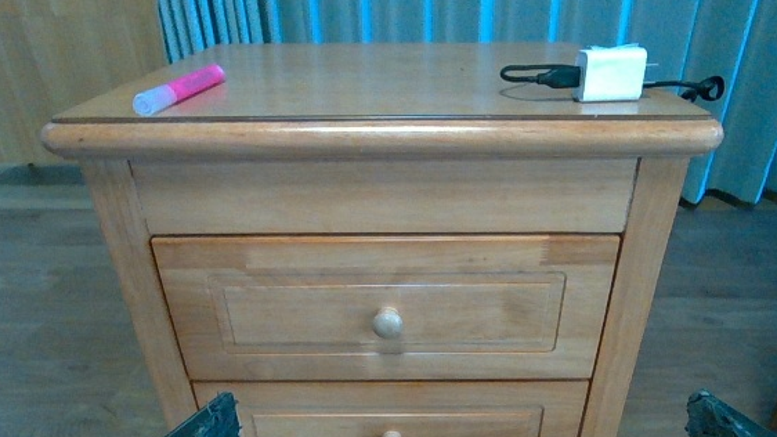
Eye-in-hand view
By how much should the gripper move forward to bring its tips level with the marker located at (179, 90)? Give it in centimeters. The along-axis distance from the fingertips to the marker located at (179, 90) works out to 36 centimeters.
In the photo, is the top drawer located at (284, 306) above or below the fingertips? In the photo, the top drawer located at (284, 306) is above the fingertips.
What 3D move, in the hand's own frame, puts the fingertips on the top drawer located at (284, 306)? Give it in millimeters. Measured from the fingertips in the tool frame, the top drawer located at (284, 306) lies 114 millimeters to the left, 182 millimeters down and 320 millimeters forward.
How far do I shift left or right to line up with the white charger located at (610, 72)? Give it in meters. In the left-right direction, the white charger located at (610, 72) is displaced from the claw by 0.14 meters to the right.
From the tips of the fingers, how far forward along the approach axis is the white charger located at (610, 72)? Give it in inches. The remaining forward travel before the fingers are even with the white charger located at (610, 72) is 14 inches.
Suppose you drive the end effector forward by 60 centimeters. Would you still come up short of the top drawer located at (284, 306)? no
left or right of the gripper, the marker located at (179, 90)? Aligning the TCP with the marker located at (179, 90) requires a shift to the left.
